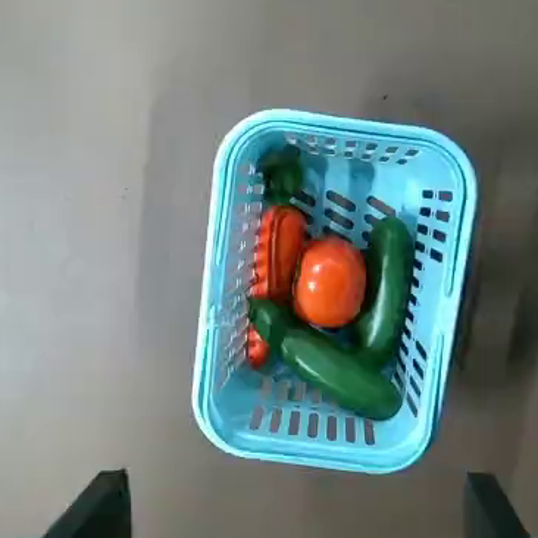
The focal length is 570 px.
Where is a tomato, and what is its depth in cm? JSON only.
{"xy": [331, 284], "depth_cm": 51.4}
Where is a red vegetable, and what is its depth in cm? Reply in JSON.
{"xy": [275, 256], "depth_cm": 54.4}
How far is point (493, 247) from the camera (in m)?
0.583
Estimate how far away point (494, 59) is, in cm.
55.3
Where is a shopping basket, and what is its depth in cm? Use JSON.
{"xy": [334, 446], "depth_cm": 47.0}
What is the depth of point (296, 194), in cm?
55.7
